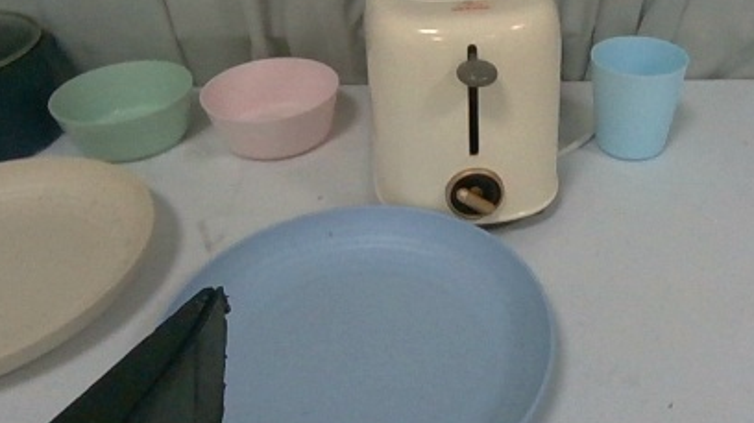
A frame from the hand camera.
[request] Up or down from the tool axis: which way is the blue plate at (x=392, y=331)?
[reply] Down.
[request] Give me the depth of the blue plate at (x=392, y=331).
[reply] 17.3 inches.
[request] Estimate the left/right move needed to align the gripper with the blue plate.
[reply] 1.4 inches left.
